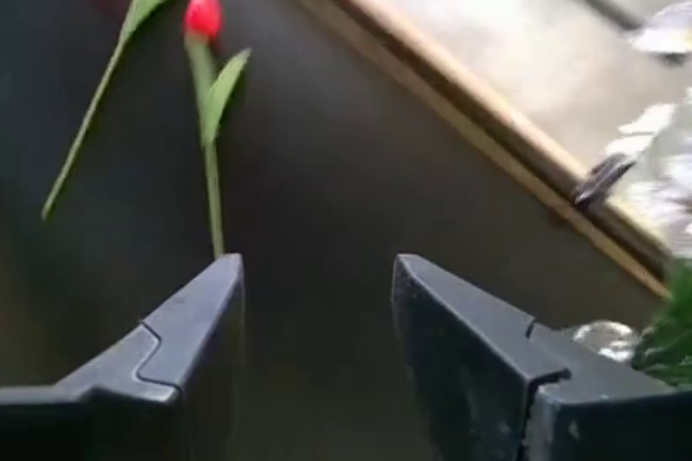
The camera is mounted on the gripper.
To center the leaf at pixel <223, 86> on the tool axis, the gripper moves 6.5 centimeters to the left and 3.9 centimeters down.
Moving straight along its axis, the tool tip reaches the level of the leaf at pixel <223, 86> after 41.9 centimeters.
